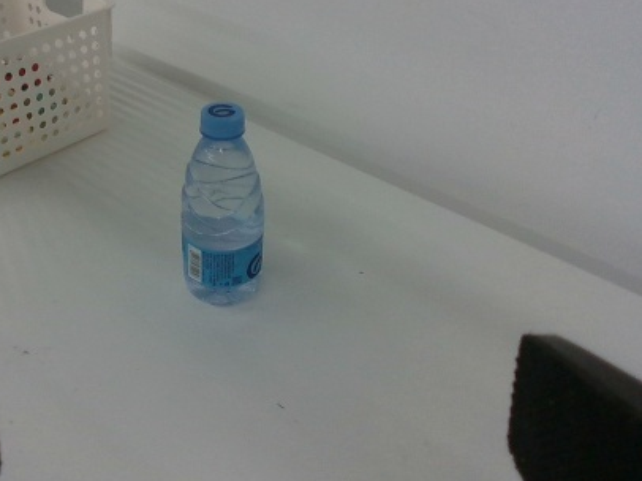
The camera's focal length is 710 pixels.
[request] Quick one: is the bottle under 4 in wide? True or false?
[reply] True
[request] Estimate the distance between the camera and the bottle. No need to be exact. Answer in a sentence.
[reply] The bottle sits about 21 in away.
